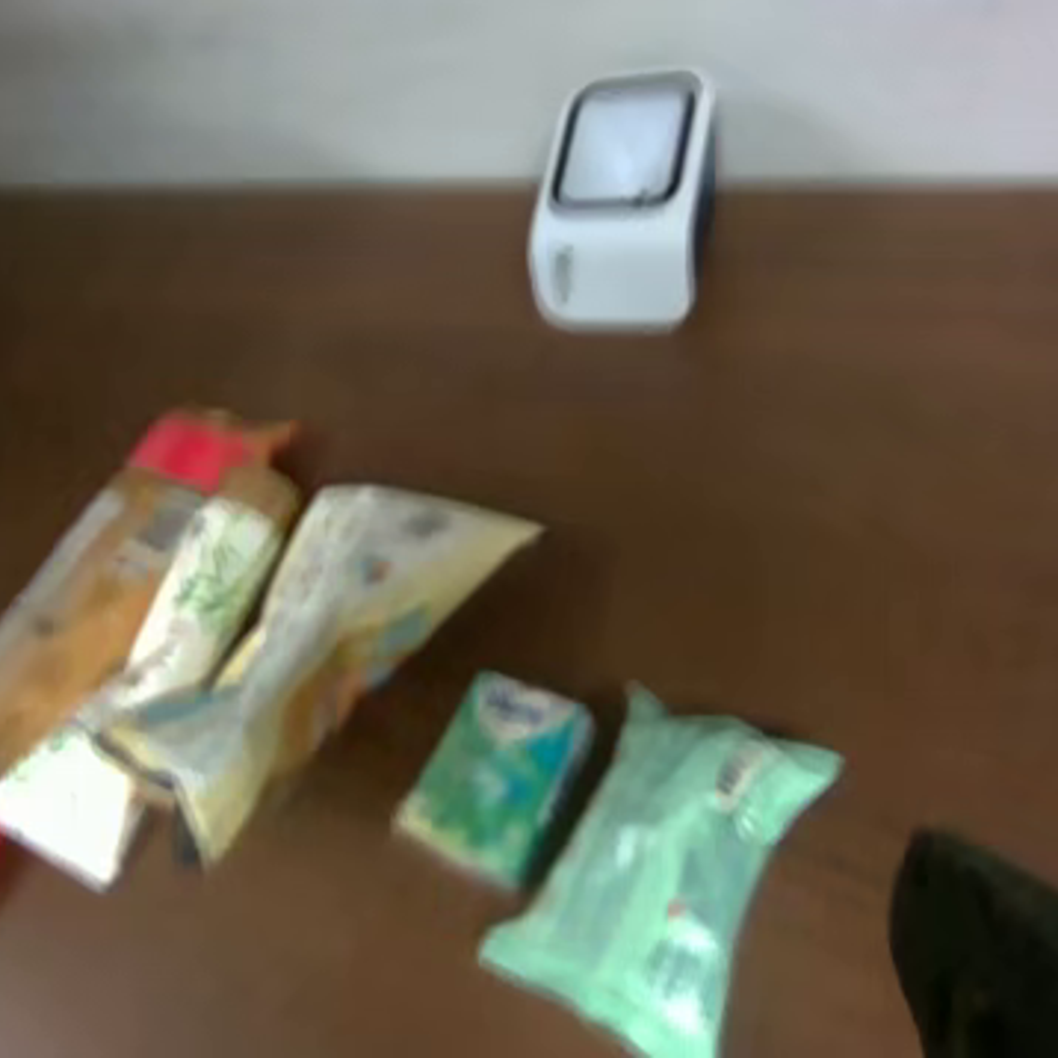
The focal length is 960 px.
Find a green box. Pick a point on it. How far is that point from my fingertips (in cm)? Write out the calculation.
Where the fingertips would meet: at (420, 874), depth ≈ 9.5 cm
Green box: at (500, 775), depth ≈ 37.5 cm
Ahead = object depth - fingertip depth = 37.5 - 9.5 = 28.0 cm
Right of the fingertips ≈ 3.1 cm
Down from the fingertips ≈ 6.4 cm
Straight-line distance = √(ahead² + right² + down²) = √(28.0² + 3.1² + 6.4²) = 28.9 cm
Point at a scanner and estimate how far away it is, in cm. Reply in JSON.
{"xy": [622, 196], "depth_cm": 52.7}
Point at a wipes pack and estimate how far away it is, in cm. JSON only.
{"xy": [666, 870], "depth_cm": 32.4}
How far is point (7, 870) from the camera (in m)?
0.453
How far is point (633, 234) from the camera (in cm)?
51.3
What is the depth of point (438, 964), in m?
0.367
